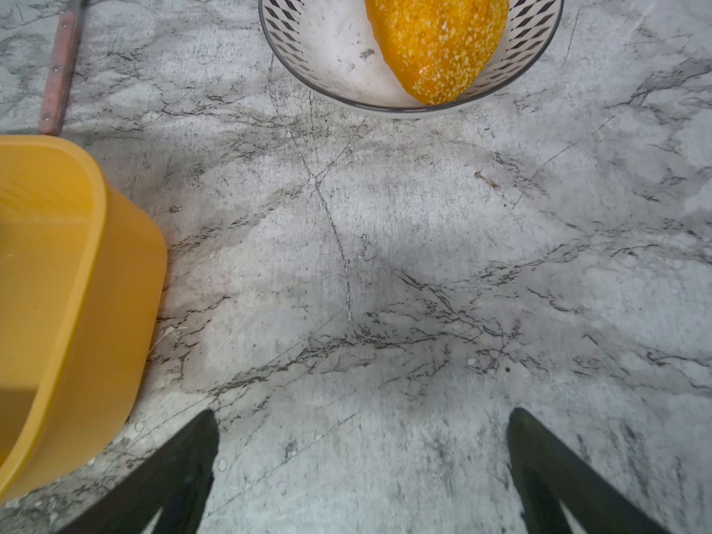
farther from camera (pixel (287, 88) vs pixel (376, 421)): pixel (287, 88)
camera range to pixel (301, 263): 19.6 centimetres
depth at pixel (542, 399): 16.2 centimetres
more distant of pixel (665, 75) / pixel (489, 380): pixel (665, 75)
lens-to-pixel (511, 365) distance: 16.8 centimetres
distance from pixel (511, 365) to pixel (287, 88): 24.5 centimetres
